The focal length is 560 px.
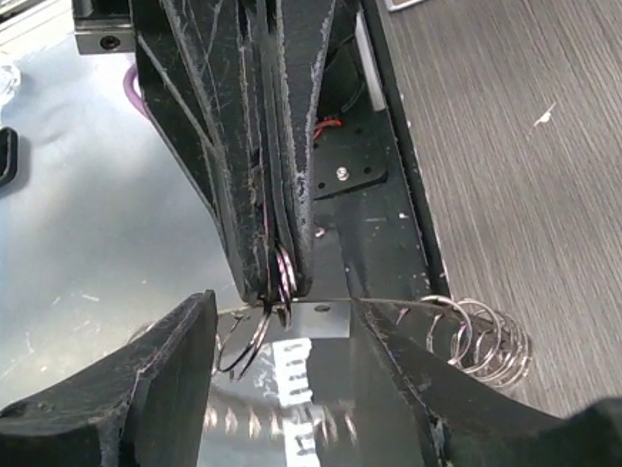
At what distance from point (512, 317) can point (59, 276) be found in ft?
1.378

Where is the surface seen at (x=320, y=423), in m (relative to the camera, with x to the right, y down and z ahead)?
(0.006, 0.136, 0.397)

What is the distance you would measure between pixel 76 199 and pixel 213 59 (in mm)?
508

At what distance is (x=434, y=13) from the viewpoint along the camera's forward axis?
0.501 meters

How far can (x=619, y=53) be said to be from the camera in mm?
424

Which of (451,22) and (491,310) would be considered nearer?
(491,310)

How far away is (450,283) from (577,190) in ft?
0.358

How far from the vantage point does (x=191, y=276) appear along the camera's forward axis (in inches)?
19.13

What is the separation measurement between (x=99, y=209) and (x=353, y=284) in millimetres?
286

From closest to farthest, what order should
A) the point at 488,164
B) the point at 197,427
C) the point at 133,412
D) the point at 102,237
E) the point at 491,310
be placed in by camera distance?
1. the point at 133,412
2. the point at 197,427
3. the point at 491,310
4. the point at 488,164
5. the point at 102,237

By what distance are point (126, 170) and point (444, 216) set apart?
326mm

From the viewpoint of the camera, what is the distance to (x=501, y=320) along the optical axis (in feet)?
1.248

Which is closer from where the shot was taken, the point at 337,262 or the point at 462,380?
the point at 462,380

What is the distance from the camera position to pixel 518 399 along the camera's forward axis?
0.359 metres

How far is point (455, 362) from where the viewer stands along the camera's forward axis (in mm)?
380

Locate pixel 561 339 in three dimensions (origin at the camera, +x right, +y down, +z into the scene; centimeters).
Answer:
(16.2, 6.8, 36.4)

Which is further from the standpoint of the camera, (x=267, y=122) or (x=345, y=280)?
(x=345, y=280)

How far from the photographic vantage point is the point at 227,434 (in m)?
0.420

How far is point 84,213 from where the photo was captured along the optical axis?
0.565 meters

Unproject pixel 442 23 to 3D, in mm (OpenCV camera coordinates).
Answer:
(115, -183, 494)

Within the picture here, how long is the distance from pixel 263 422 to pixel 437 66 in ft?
1.059

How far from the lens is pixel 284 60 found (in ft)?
0.414

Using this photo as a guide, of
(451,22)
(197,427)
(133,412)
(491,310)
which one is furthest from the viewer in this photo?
(451,22)
